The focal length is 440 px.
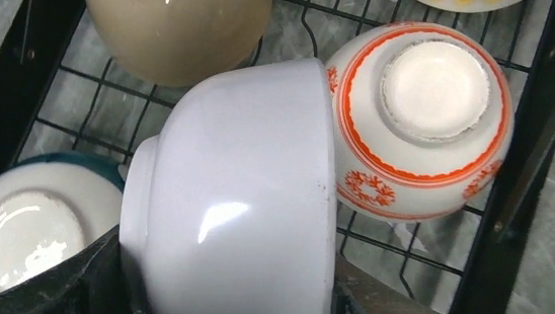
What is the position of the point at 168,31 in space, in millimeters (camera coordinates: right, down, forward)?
(-58, -66, 231)

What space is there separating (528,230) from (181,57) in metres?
0.193

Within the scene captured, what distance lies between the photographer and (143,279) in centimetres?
10.3

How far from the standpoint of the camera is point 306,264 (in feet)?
0.292

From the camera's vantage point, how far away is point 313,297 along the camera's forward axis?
0.292ft

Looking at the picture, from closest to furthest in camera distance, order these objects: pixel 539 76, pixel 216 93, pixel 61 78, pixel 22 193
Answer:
1. pixel 216 93
2. pixel 22 193
3. pixel 539 76
4. pixel 61 78

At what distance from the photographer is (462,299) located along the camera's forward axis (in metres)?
0.245

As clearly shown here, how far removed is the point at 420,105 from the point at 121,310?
15.5 cm

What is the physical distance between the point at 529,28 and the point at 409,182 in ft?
0.527

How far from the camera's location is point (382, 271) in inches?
10.68

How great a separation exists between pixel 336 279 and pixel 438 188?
13.8 cm

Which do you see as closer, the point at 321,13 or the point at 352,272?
the point at 352,272

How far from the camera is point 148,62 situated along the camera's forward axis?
0.248 meters

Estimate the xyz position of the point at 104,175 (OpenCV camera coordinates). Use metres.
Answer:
(-0.087, 0.009, 0.213)

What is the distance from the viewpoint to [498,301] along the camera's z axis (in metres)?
0.209

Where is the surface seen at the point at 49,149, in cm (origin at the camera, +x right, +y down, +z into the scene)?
(-15.0, -0.5, 27.4)

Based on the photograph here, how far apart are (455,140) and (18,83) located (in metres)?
0.235

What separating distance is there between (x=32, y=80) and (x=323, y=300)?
23.9cm

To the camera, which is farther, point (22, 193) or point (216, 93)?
point (22, 193)

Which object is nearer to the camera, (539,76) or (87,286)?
(87,286)

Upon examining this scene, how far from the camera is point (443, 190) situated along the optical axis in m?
0.220

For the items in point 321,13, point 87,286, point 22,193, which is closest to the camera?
point 87,286

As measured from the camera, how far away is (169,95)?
0.287m
